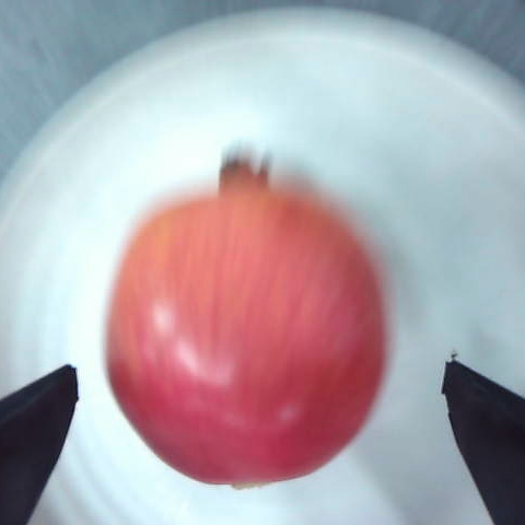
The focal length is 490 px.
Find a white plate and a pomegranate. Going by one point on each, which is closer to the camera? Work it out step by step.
White plate: at (446, 163), depth ≈ 17.3 cm
Pomegranate: at (247, 317), depth ≈ 11.4 cm
Compare the depths: 11.4 < 17.3
Answer: pomegranate
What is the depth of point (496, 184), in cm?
16.9
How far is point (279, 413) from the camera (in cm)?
11.3
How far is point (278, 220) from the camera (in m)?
0.123
